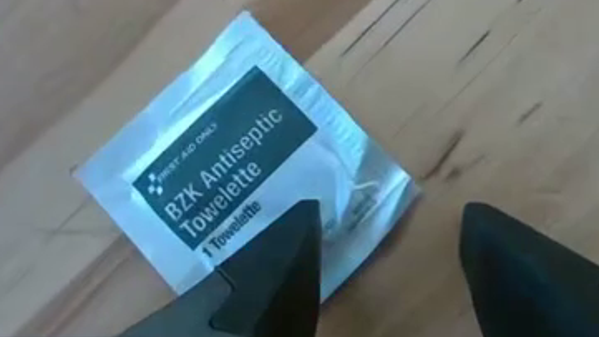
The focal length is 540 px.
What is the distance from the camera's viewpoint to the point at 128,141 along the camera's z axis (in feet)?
0.401

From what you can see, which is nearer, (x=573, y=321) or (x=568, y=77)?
(x=573, y=321)

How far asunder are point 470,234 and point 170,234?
0.062m

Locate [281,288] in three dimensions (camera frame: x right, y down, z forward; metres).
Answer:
(-0.002, 0.015, 0.070)

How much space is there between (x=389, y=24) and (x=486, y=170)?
0.037 meters

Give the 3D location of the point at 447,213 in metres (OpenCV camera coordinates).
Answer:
(0.029, 0.009, 0.105)

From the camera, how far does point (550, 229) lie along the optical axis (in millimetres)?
100

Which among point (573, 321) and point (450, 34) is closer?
point (573, 321)

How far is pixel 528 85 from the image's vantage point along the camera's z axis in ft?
0.341

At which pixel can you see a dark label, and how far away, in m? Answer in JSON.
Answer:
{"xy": [239, 171], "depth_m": 0.115}

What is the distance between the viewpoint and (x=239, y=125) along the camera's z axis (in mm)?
117

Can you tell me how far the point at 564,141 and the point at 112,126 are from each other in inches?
3.80

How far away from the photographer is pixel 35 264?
0.123m

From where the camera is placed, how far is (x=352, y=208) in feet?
0.357

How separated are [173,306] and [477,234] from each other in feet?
0.180

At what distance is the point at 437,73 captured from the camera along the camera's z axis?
0.108m

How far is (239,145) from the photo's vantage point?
0.116 m

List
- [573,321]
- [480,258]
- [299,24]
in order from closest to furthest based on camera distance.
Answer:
1. [573,321]
2. [480,258]
3. [299,24]
